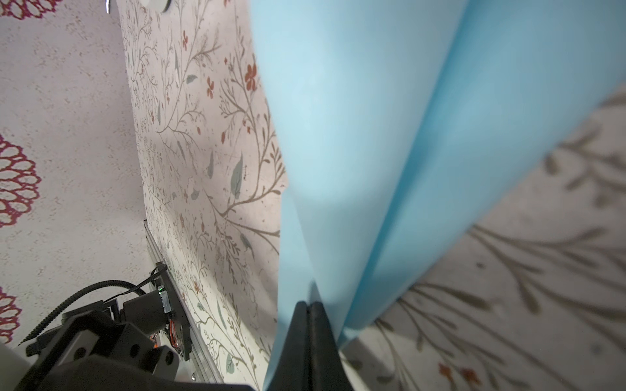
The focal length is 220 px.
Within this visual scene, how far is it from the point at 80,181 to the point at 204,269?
51.5cm

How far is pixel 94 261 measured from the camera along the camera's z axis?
547 millimetres

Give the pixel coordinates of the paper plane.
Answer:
[338, 135]

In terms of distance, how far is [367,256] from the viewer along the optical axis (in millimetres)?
69

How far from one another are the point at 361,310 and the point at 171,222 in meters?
0.337

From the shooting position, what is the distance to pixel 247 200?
135 millimetres

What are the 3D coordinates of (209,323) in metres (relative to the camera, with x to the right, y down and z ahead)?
(-0.112, 0.136, 0.238)

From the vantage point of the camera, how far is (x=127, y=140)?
541 millimetres

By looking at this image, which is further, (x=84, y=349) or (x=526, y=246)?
(x=84, y=349)

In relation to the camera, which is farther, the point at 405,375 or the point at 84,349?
the point at 84,349

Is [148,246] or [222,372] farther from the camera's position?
[148,246]

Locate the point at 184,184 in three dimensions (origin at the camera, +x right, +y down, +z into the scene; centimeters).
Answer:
(-14.0, -0.6, 23.9)

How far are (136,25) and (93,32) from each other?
27.2 centimetres

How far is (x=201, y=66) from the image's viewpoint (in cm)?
16.1

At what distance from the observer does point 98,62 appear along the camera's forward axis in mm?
481

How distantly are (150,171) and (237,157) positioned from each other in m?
0.371

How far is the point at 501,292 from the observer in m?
0.049

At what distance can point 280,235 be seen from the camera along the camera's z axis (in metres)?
0.109
